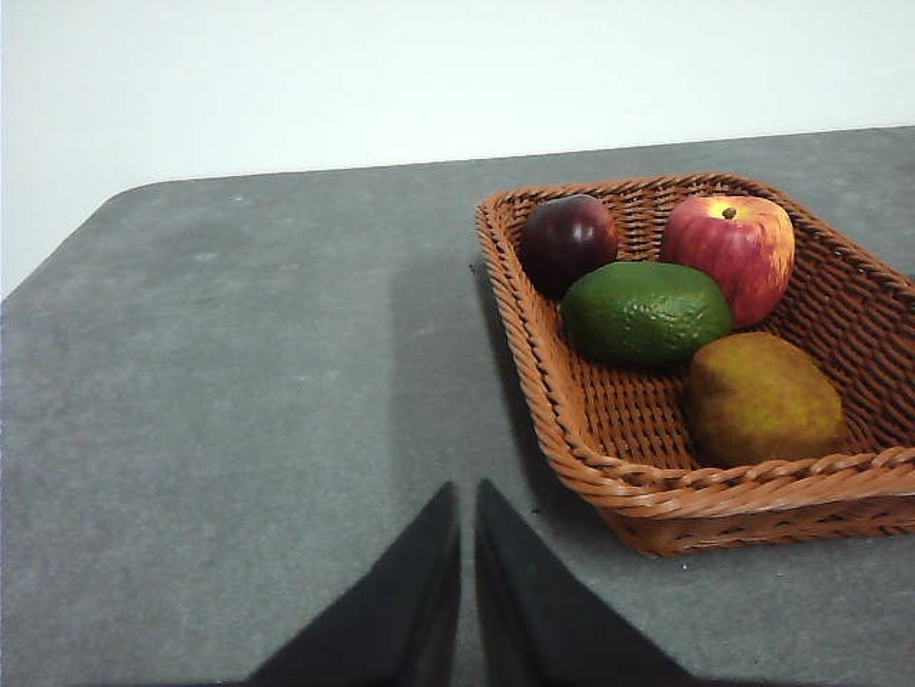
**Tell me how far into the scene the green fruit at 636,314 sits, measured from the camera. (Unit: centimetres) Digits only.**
31.7

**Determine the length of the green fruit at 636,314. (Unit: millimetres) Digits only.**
84

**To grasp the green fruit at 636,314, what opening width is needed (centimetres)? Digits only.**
5.3

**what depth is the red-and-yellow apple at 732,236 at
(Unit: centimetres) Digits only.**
34.0

